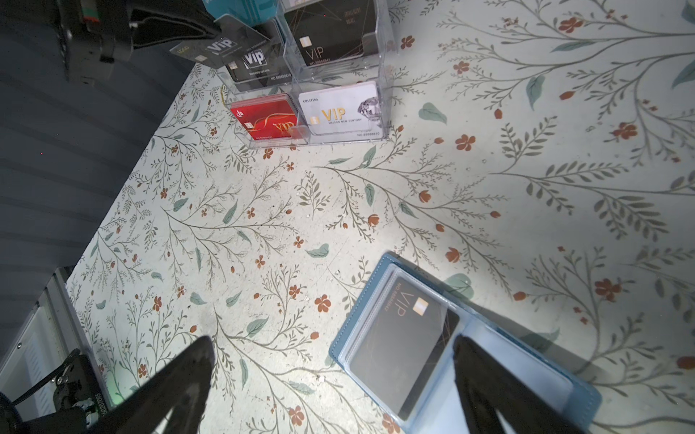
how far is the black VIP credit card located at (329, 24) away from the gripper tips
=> It's 10.0 inches.
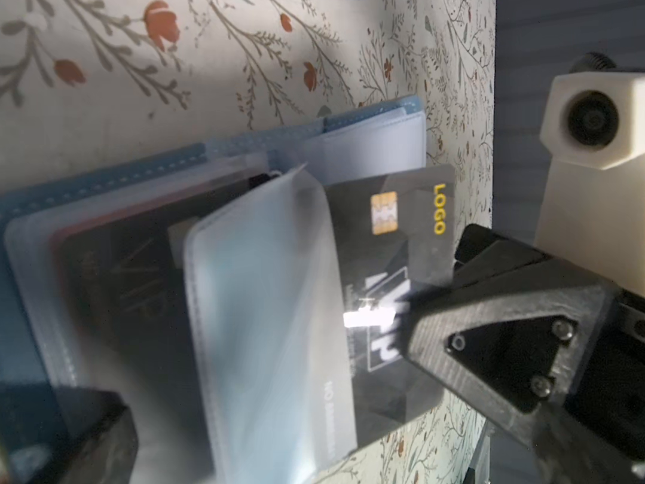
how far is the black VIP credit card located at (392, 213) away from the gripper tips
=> It's 2.3 inches.
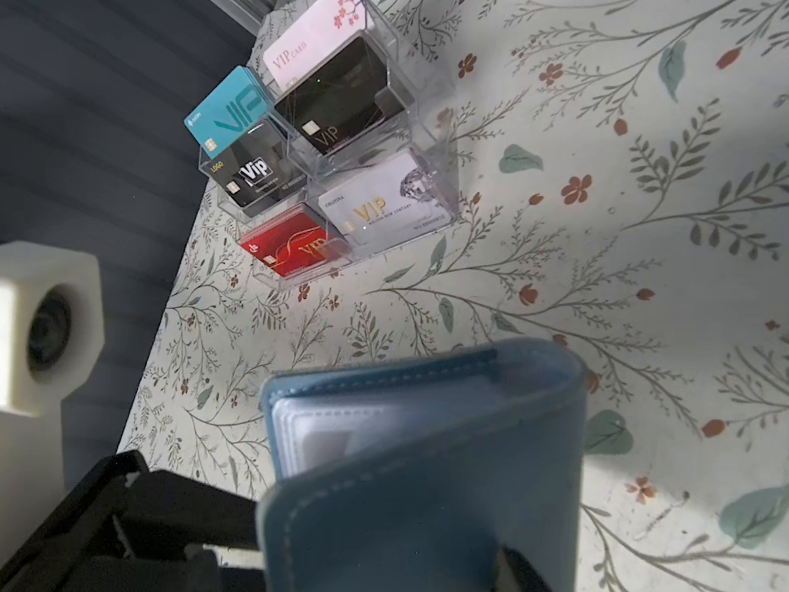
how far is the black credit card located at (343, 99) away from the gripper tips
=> It's 11.2 inches.
